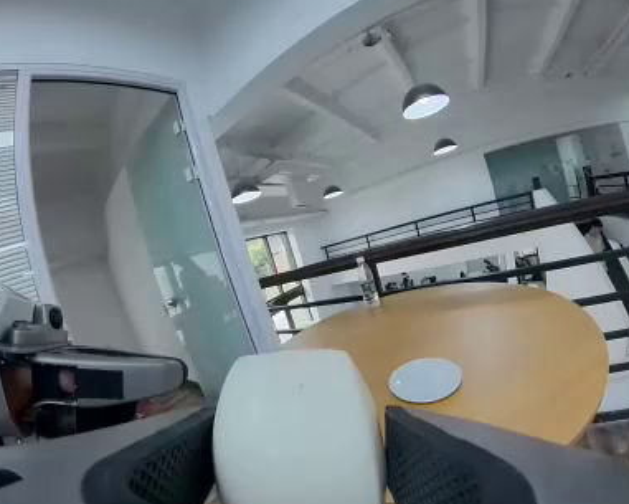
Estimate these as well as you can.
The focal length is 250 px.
How far is the round wooden table at pixel (520,346) from me, looking through this camera? [m] Leave out the unit.
Answer: 0.453
How far is the white rounded cup at pixel (294,445) from me, looking through this camera? [m] Leave out the unit.
Answer: 0.060
How far is the point at (382,319) from me, looking through this camera? [m] Leave out the unit.
Answer: 0.912
How far is the point at (449,323) from me, looking through this camera? [m] Leave out the unit.
Answer: 0.696
How far is the point at (507,194) from me, looking through this camera? [m] Leave out the unit.
Answer: 5.491
How far is the point at (352,197) from me, looking through this camera? [m] Leave out the unit.
Answer: 7.715
